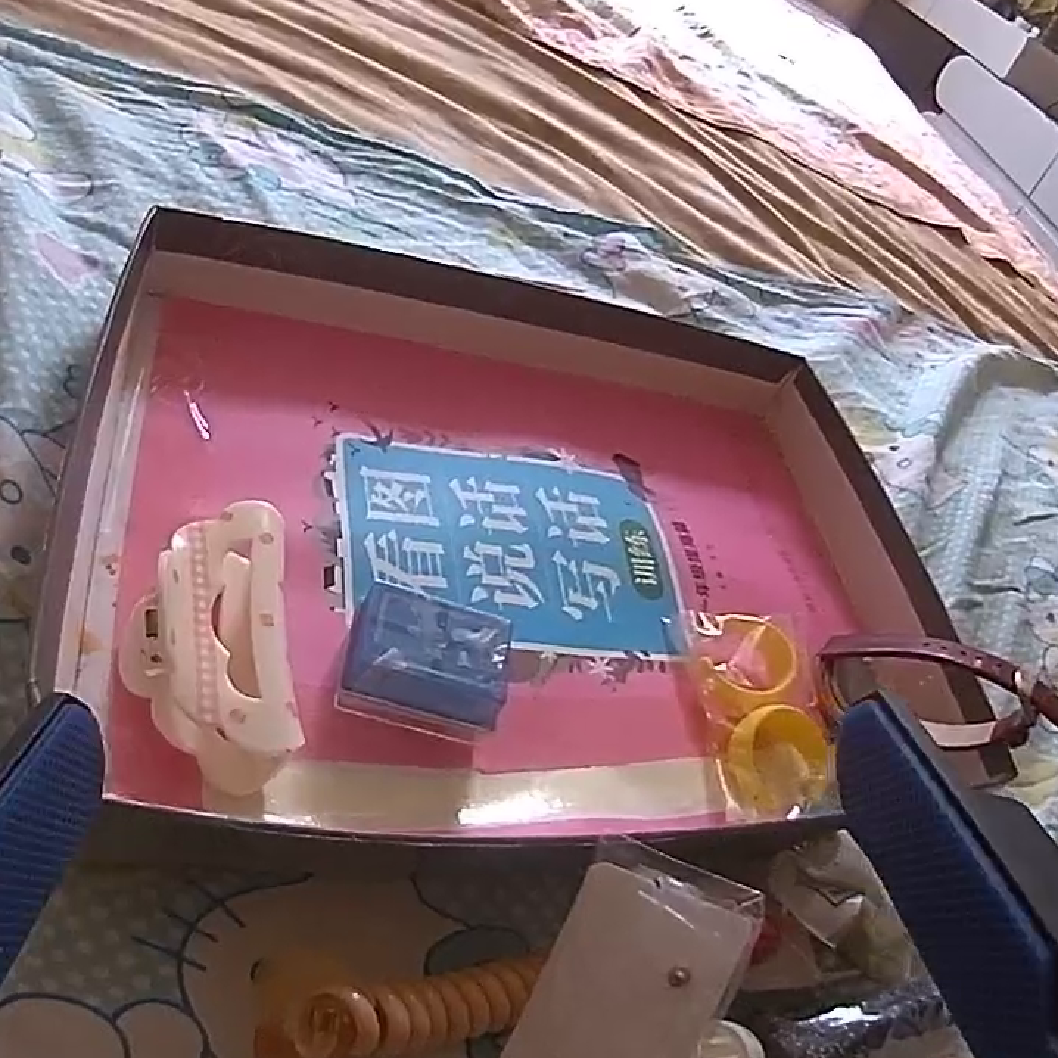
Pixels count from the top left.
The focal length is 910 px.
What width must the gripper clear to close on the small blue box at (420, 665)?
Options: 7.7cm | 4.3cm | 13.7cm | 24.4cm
4.3cm

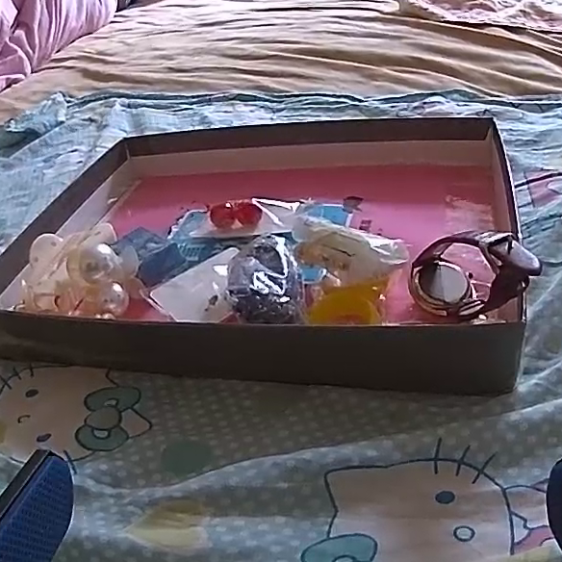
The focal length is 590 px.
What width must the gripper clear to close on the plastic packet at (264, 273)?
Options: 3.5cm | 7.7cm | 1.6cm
3.5cm

